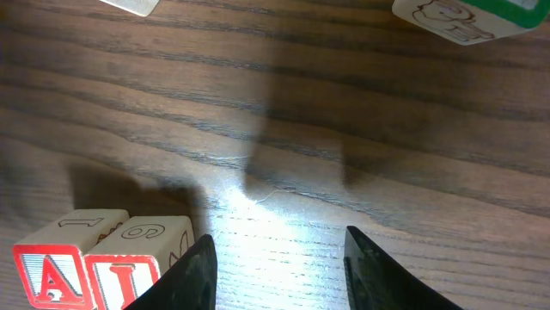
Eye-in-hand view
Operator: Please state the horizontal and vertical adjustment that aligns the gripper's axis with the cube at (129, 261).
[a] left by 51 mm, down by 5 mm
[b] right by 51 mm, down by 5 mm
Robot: [a]
